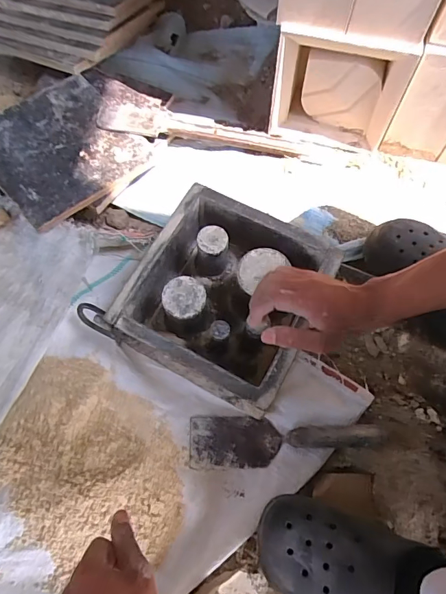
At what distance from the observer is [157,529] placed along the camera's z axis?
0.505m

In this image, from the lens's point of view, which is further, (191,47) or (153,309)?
(191,47)

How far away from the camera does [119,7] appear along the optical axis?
2.419ft

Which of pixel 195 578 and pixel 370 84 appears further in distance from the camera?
pixel 370 84

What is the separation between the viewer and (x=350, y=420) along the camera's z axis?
55.2cm

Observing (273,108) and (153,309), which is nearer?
(153,309)

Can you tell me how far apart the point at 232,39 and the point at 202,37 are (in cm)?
6.4

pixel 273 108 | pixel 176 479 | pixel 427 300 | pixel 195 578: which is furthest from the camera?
pixel 273 108

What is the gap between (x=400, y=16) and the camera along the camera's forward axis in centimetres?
52.8

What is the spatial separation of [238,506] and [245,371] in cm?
17.7

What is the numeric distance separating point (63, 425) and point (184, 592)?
0.251m

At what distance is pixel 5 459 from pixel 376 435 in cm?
49.4

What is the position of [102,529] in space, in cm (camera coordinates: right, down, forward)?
(-14.7, 28.4, 49.1)

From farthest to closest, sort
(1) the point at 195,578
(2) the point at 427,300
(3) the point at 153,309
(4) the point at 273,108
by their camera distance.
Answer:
1. (4) the point at 273,108
2. (3) the point at 153,309
3. (1) the point at 195,578
4. (2) the point at 427,300

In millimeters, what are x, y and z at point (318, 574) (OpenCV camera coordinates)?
(101, 295, 427)

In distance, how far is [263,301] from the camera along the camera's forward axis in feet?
1.320

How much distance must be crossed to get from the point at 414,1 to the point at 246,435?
24.17 inches

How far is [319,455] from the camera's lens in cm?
54.6

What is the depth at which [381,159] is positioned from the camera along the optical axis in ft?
2.407

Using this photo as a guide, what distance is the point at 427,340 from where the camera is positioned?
2.055 ft

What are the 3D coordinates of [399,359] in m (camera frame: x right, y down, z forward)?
(0.272, 0.095, 0.617)

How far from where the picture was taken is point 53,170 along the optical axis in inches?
25.84

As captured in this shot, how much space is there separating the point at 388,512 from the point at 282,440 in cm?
15.9
